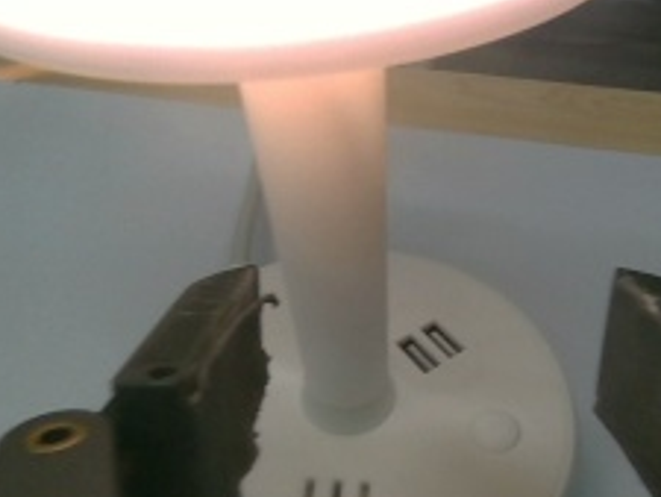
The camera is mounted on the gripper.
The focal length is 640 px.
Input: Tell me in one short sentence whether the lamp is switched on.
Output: Yes, the lamp is switched on.
Input: Which is farther out, point (283, 86) or point (283, 395)? Reply in plain English.
Output: Point (283, 395), it's more distant.
Input: Point (574, 289) is how far from the camera? Reply in plain English.
Output: It's roughly 22.8 cm from the lens.
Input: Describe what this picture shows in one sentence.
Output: A white lamp with a glowing top and a round base stands on a pale surface, with dark gripper jaws on either side of the view.
Input: how far away is the stem at (327, 257) from the camera in this shot
Reply in plain English.
Output: The depth is 11.9 cm.
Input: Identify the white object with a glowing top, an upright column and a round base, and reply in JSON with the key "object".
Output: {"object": "lamp"}
Input: distance from the stem at (327, 257) to point (647, 333)? Reply in plain English.
Output: Looks like 5.7 cm.
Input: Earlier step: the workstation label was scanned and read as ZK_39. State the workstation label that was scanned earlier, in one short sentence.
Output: The scanned workstation label was ZK_39.
